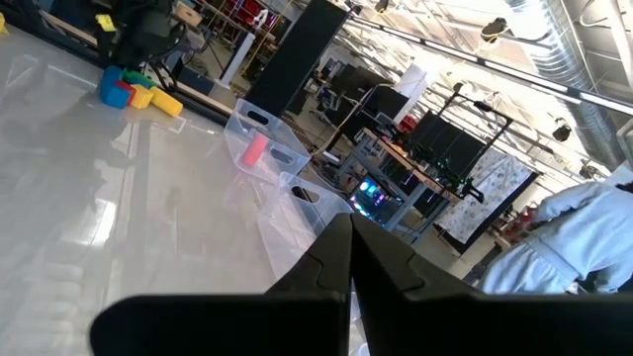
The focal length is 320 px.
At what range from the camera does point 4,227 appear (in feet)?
0.786

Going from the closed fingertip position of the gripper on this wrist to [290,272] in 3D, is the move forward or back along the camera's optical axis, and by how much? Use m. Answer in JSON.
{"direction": "back", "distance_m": 0.044}

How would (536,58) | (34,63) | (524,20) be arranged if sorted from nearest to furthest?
(34,63) → (524,20) → (536,58)

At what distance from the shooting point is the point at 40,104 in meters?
0.394

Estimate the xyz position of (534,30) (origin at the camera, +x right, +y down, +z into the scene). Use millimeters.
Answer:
(2282, -1539, 3276)

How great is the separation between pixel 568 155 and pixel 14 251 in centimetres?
594.7

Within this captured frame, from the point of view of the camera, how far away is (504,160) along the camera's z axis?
4.855 m

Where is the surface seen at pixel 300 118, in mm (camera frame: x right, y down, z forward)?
(-232, -931, 4958)

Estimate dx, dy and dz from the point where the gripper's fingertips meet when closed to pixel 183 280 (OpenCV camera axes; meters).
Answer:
(-0.136, 0.079, 0.192)

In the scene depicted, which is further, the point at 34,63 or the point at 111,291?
the point at 34,63

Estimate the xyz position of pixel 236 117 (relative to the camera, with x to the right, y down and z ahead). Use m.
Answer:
(-0.169, -0.131, 0.687)

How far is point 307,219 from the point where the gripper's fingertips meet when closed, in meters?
0.431

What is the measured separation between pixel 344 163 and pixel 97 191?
4.055m

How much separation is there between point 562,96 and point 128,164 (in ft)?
15.677

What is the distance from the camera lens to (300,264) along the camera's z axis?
2.70 inches

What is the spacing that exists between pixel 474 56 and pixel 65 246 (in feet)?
16.823

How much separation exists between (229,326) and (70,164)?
15.65 inches

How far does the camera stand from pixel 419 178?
3358 mm

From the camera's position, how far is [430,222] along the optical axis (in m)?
3.841

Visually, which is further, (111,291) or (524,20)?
(524,20)

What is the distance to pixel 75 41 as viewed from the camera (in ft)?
1.906

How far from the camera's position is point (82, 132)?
400 mm

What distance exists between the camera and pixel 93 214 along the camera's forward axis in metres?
0.301

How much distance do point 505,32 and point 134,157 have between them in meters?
4.876

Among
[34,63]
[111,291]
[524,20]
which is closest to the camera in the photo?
[111,291]

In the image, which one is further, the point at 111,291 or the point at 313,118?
the point at 313,118

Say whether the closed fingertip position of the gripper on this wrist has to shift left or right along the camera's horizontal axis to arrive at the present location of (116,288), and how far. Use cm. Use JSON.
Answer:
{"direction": "left", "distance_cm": 17.0}
